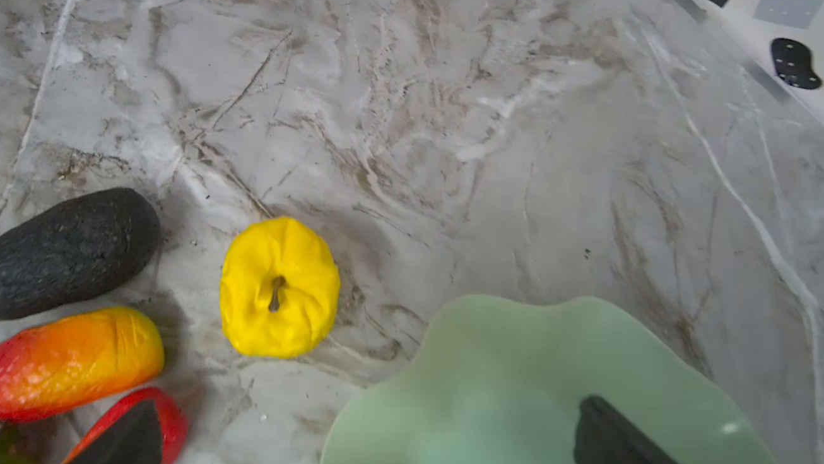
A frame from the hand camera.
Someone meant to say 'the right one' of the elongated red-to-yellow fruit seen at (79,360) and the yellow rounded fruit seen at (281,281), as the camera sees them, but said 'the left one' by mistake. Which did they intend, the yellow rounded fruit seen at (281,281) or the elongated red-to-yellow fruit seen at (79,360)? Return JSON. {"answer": "the yellow rounded fruit"}
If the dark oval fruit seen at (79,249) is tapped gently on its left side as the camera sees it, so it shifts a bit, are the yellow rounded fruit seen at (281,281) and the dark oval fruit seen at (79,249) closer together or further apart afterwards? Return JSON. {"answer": "closer together"}
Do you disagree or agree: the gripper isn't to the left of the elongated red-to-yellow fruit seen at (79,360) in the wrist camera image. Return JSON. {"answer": "agree"}
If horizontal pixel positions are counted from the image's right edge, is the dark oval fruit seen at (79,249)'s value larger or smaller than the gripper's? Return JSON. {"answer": "larger"}
